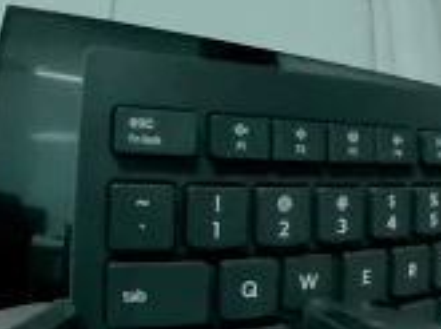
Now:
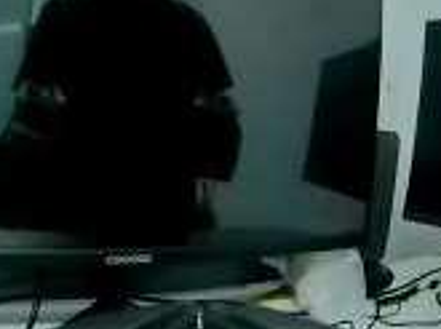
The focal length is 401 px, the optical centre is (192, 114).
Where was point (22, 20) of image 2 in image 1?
hidden
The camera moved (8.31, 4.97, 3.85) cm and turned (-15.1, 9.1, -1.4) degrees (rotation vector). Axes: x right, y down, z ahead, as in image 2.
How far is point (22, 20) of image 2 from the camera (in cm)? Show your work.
Match in image 1: hidden, so can't triangulate
Depth: about 32.7 cm
